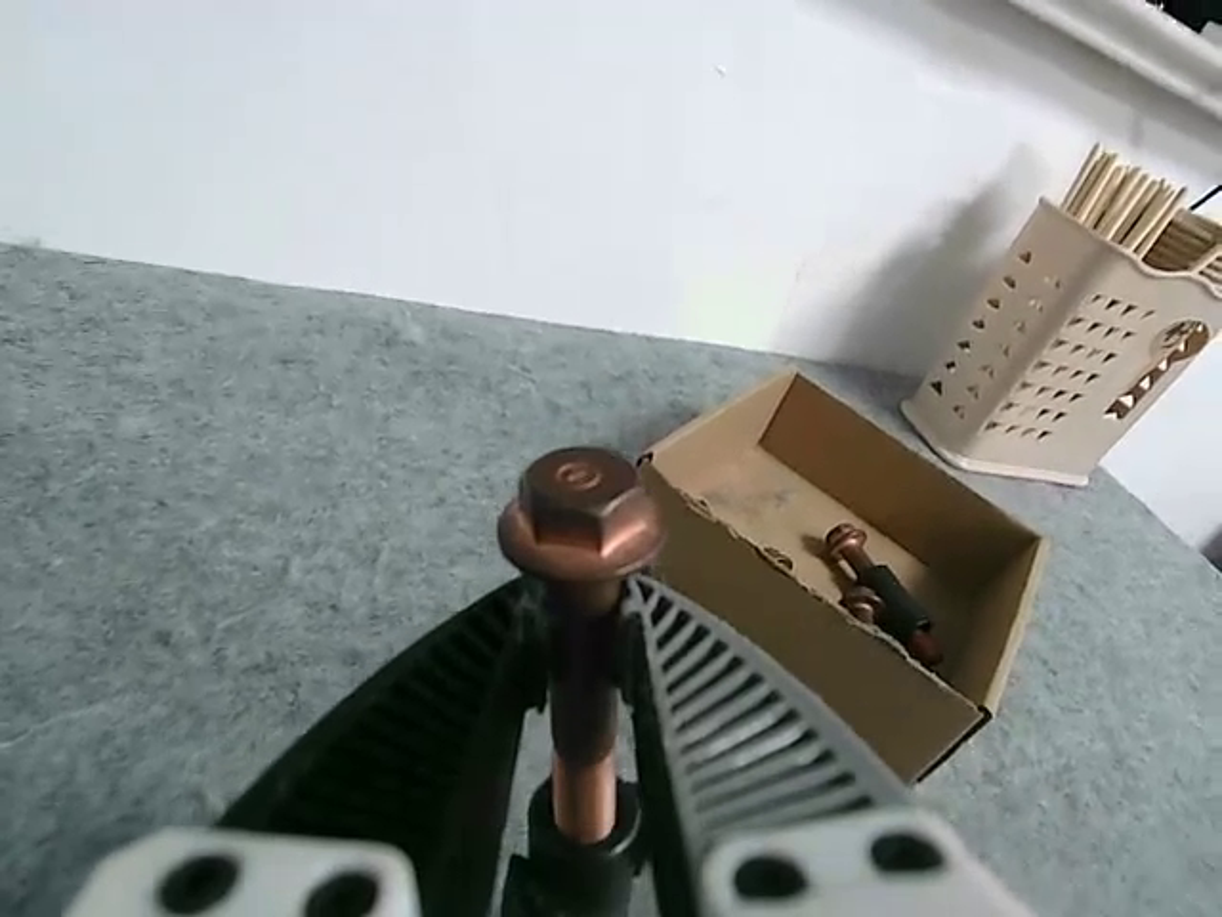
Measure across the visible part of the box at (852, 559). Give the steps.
Real size: about 15.1 cm
Opposite edges: (688, 425), (1003, 683)
Size in pixels = sqrt((1003 - 688)^2 + (683 - 425)^2) = 407 px
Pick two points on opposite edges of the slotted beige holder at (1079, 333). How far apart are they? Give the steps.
Real size: about 15.8 cm
Opposite edges: (989, 473), (1135, 258)
Size in pixels = sqrt((1135 - 989)^2 + (473 - 258)^2) = 260 px
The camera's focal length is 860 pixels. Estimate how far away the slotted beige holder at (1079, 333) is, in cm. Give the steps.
Depth = focal length * real size / size in pixels = 860 * 15.8 / 260 = 52.3 cm
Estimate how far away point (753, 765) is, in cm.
8.5
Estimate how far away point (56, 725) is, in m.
0.221
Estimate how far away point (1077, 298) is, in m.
0.489
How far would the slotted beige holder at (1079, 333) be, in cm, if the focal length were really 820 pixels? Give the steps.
Depth = focal length * real size / size in pixels = 820 * 15.8 / 260 = 49.8 cm
